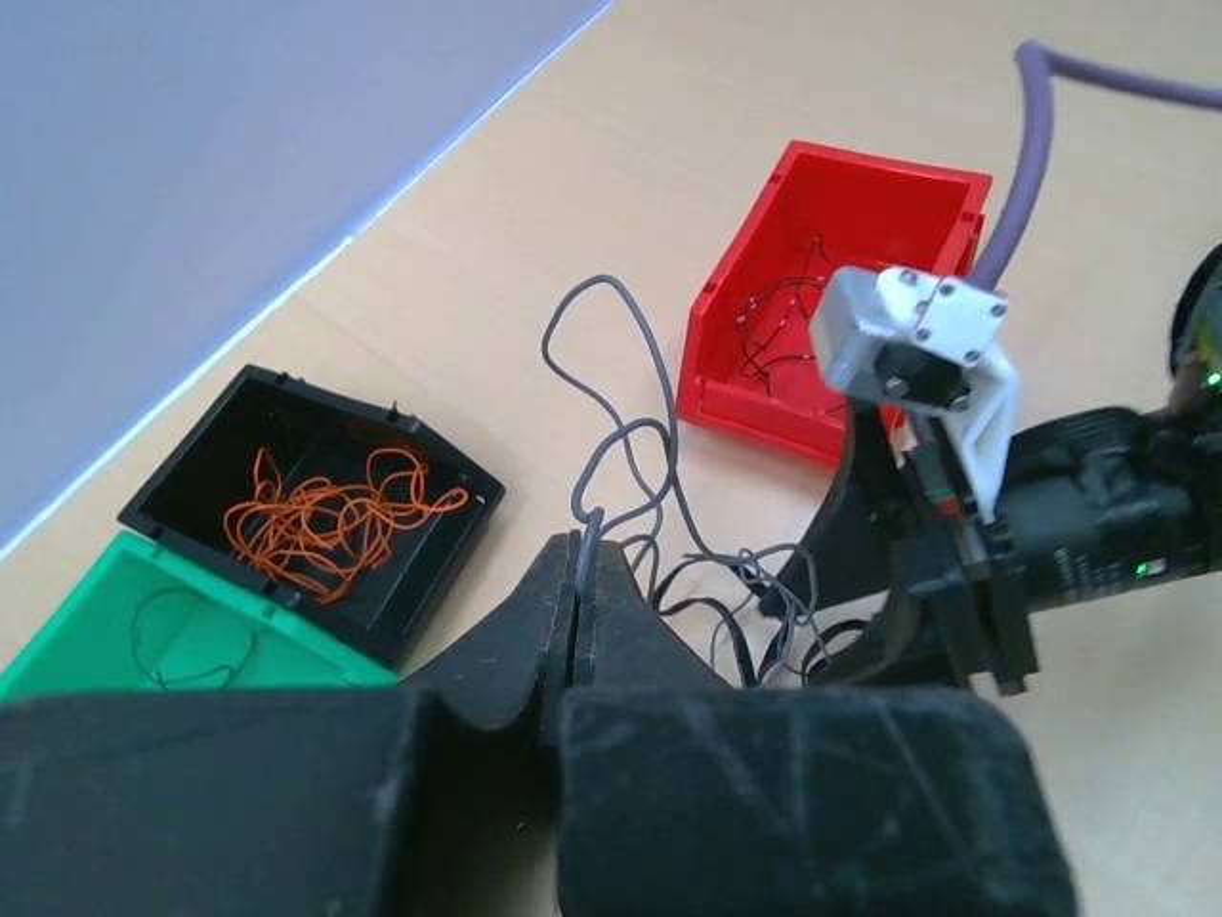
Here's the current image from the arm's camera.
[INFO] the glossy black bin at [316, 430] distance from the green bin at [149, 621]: 0.150 m
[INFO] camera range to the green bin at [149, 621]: 0.443 m
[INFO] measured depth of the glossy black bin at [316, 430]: 0.488 m
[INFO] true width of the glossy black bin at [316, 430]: 0.118 m
